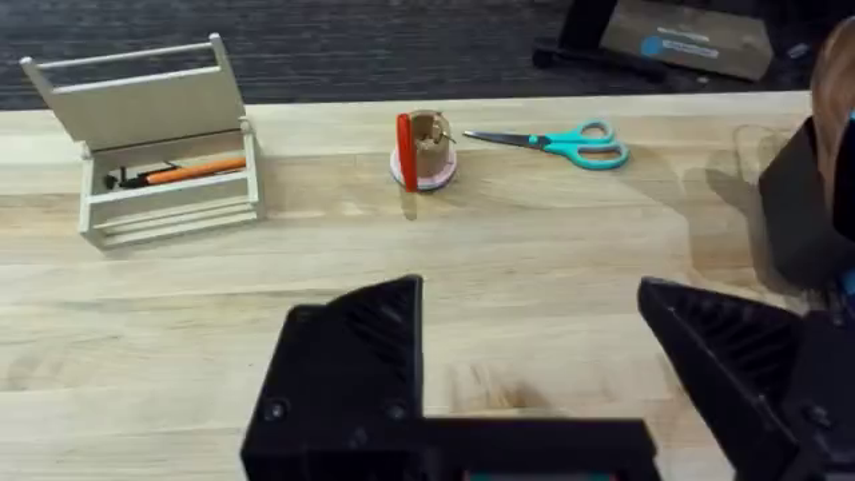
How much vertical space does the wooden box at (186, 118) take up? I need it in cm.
It stands 11.4 cm high.
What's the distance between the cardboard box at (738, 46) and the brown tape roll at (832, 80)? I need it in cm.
180.4 cm or so.
